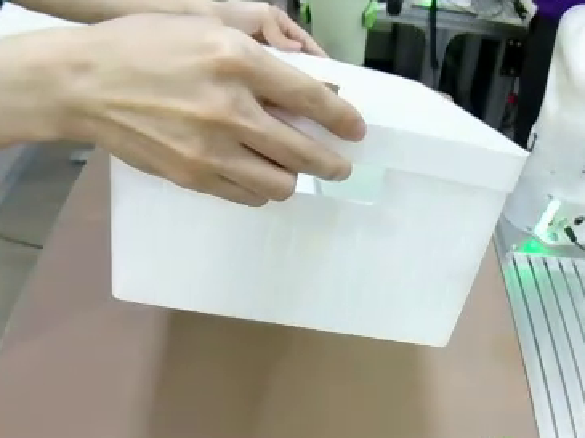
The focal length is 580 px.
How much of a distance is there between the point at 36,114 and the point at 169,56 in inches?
2.76

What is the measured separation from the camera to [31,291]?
0.66 meters

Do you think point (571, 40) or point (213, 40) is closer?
point (213, 40)

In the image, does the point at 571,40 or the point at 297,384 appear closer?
the point at 297,384

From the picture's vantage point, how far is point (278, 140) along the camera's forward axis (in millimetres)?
274

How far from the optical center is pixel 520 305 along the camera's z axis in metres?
0.88

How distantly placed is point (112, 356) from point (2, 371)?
130 mm

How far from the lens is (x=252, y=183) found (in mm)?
280

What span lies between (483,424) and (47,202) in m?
2.06

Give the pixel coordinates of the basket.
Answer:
(322,235)

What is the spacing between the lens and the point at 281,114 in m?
0.28

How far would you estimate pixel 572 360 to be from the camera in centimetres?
80.2

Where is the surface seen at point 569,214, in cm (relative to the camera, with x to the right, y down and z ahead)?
(49.5, -1.9, 96.0)

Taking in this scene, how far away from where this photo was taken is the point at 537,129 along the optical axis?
933 mm

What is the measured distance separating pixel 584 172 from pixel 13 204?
208.3 centimetres

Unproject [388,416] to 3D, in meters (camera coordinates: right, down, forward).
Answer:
(0.100, 0.200, 0.566)

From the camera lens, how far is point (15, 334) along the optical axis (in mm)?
615
